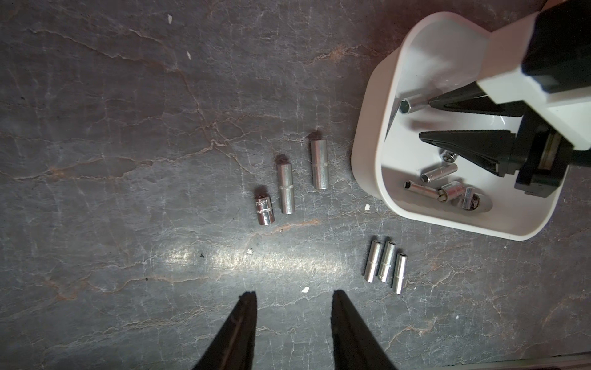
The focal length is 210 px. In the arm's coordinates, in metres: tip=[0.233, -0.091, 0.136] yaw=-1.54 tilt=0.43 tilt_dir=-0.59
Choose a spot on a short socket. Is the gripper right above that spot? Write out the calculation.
Short socket: at (265, 216)
Where the gripper would land: (263, 223)
Error right in the picture ≈ 0.003 m
Error up in the picture ≈ 0.007 m
Picture right, in the arm's axes = (cos(yaw), sin(yaw)) = (cos(-1.54), sin(-1.54)) = (0.031, -1.000)
Picture up, in the arm's axes = (-sin(yaw), cos(yaw)) = (1.000, 0.031)
Move = error right · picture right + error up · picture up = 0.003 · (0.031, -1.000) + 0.007 · (1.000, 0.031) = (0.007, -0.003) m
Goal = tip + move = (0.233, -0.091) + (0.007, -0.003) = (0.240, -0.094) m
Distance to move = √(0.007² + (-0.003)²) = 0.008 m
Lined up (within 0.02 m)? 0.008 < 0.02, so yes
